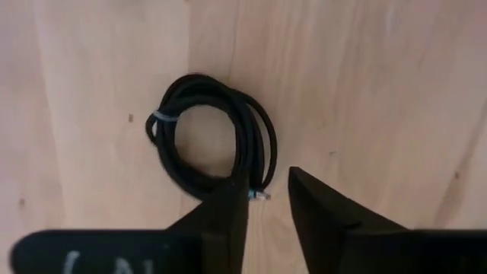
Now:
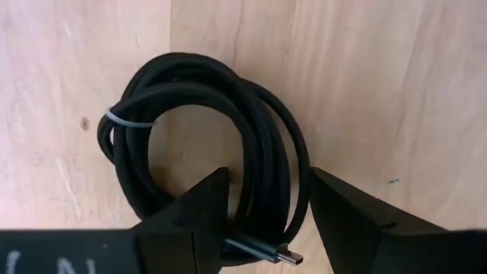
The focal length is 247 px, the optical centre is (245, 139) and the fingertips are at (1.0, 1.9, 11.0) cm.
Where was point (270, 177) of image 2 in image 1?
[251, 150]
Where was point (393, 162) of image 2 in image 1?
[332, 140]
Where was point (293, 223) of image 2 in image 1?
[267, 176]
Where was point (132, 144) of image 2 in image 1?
[167, 133]
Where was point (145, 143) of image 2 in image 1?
[174, 130]
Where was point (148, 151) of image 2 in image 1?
[174, 135]
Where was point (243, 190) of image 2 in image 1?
[235, 161]
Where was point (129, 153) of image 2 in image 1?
[166, 138]
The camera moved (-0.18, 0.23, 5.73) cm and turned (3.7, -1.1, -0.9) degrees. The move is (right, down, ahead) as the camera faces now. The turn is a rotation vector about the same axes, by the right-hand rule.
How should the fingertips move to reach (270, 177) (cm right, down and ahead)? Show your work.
Match in image 1: (251, 150)
Lens distortion: small, but there's too little parallax to triangulate reliably
Estimated depth ≈ 8.9 cm
Right of the camera = (x - centre x) × depth / focal length = (270 - 245) × 8.9 / 247 = 0.9 cm
Down from the camera = (y - centre y) × depth / focal length = (177 - 139) × 8.9 / 247 = 1.4 cm
From the fingertips = (right, down, depth) - fingertips = (0.9, 1.4, 8.9) - (1.0, 1.9, 11.0) = (-0.1, -0.5, -2.1) cm
Between the fingers? maybe
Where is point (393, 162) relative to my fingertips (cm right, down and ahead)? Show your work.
Match in image 1: (332, 140)
Lens distortion: small
Without the rotation = (332, 140) rotated by (-3.7, 1.1, 0.9) degrees = (337, 157)
Shift in x = 337 - 393 = -56 px
Pixels from centre = 337 - 245 = 92 px
Depth = (focal length × move right - pixels from centre × move ahead) / shift = (247 × (-0.18) - 92 × 5.73) / (-56) = (-44.46 - 527.16) / (-56) = -571.62 / (-56) = 10.2 cm
Right of the camera = (x - centre x) × depth / focal length = (393 - 245) × 10.2 / 247 = 6.1 cm
Down from the camera = (y - centre y) × depth / focal length = (162 - 139) × 10.2 / 247 = 0.9 cm
From the fingertips = (right, down, depth) - fingertips = (6.1, 0.9, 10.2) - (1.0, 1.9, 11.0) = (5.1, -1.0, -0.8) cm
Between the fingers? no
